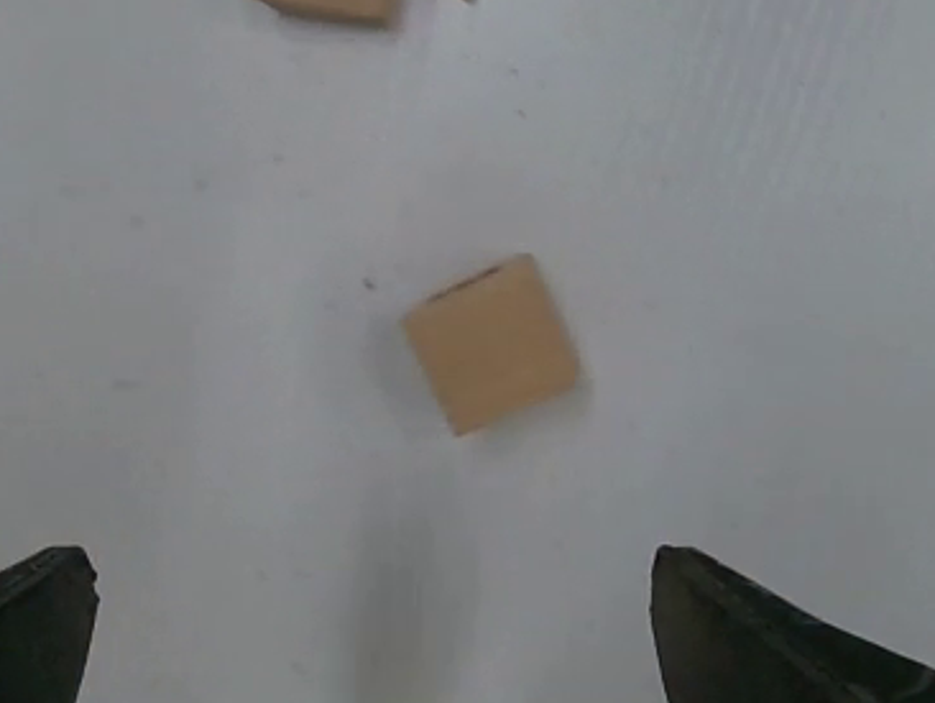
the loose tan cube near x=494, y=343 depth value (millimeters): 237
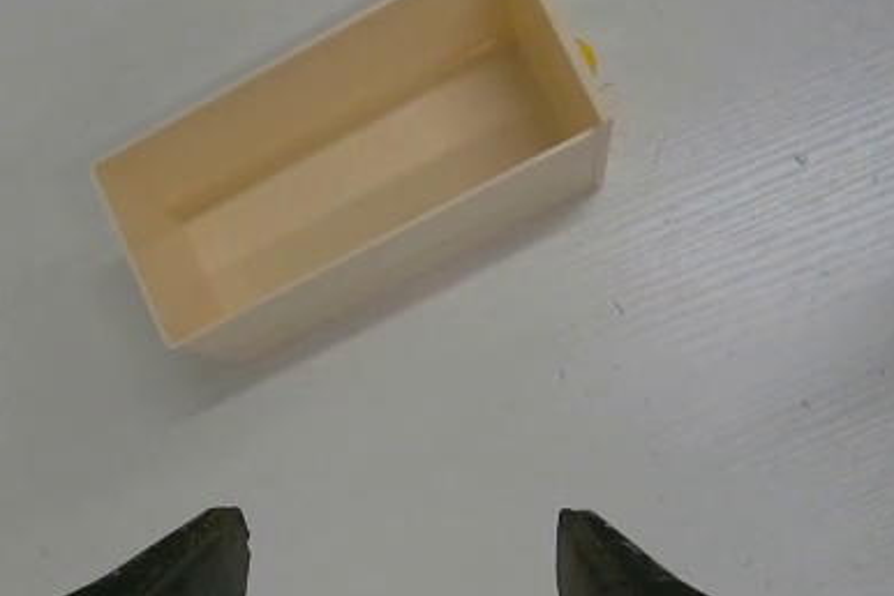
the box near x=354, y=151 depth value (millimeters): 373
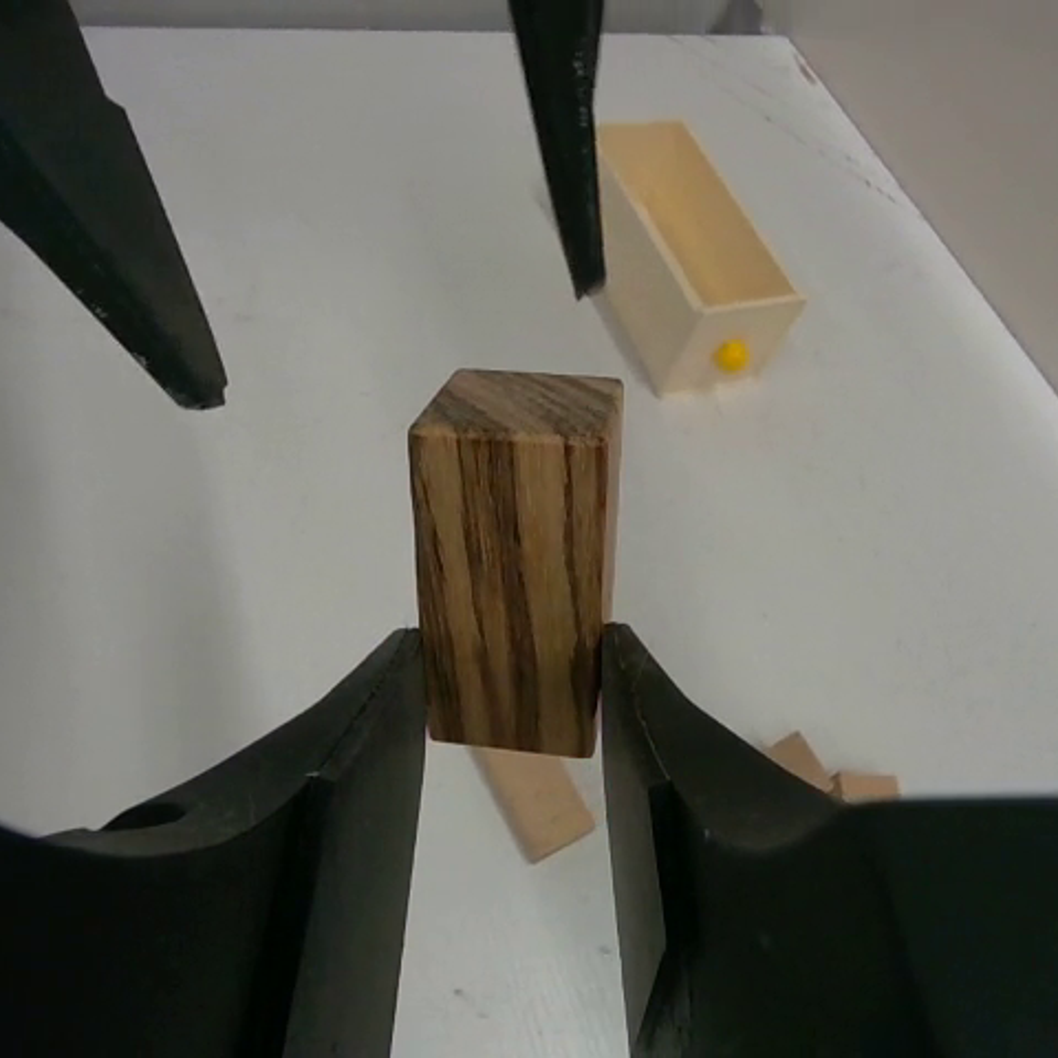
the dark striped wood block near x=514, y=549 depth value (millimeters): 136
